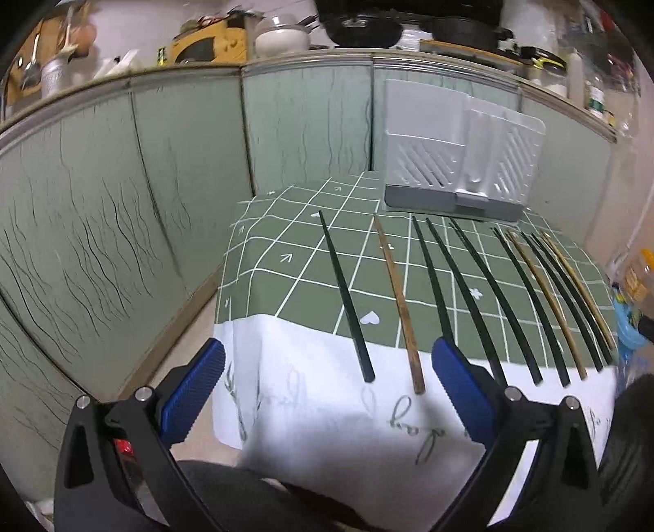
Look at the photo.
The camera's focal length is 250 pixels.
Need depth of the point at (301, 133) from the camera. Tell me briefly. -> Roughly 74.1 centimeters.
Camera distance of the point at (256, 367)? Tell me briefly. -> About 18.0 centimeters from the camera.
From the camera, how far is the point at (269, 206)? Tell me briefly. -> Depth: 35.1 centimeters.
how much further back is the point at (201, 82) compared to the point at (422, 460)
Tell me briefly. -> The point at (201, 82) is 40.0 centimeters farther back.
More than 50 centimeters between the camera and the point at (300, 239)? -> No.
